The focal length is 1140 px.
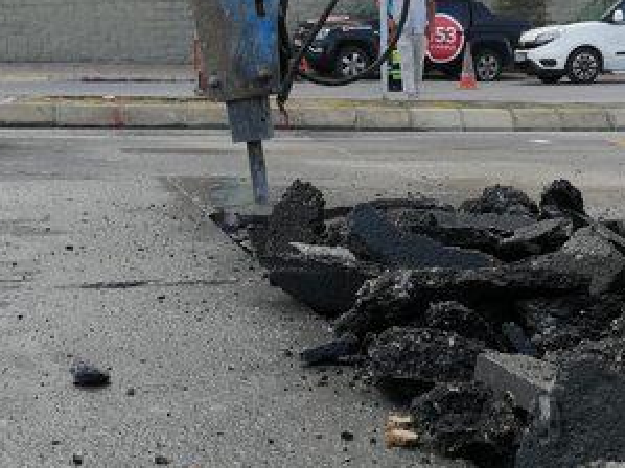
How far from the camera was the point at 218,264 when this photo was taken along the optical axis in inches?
206

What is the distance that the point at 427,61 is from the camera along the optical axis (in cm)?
2399

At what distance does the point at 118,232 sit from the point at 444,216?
5.72ft

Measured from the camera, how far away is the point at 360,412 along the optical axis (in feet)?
10.8

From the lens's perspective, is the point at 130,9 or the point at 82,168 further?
the point at 130,9

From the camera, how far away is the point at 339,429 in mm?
3167

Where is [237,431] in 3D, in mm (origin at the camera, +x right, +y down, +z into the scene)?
(-205, 543, 3180)

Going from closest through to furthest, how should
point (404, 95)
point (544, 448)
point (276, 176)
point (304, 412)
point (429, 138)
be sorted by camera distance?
point (544, 448) < point (304, 412) < point (276, 176) < point (429, 138) < point (404, 95)

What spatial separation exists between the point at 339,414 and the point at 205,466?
0.49 metres

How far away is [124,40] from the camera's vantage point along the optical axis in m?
26.8

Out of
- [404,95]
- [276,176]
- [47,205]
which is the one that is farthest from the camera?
[404,95]

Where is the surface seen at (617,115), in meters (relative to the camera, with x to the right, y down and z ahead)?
(3.89, -1.51, 14.30)

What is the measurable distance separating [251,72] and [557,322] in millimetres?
2284

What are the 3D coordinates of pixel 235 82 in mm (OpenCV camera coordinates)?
(-361, -716, 5476)

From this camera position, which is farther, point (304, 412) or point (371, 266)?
point (371, 266)

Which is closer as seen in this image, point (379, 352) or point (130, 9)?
point (379, 352)

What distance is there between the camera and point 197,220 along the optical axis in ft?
20.7

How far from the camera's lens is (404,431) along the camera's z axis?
10.1ft

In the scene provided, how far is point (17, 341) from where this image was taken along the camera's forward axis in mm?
4095

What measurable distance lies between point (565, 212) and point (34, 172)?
430 cm

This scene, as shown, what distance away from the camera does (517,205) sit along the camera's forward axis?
5.77m

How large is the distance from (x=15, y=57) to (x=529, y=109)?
15.6 m

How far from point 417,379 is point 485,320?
0.56 m
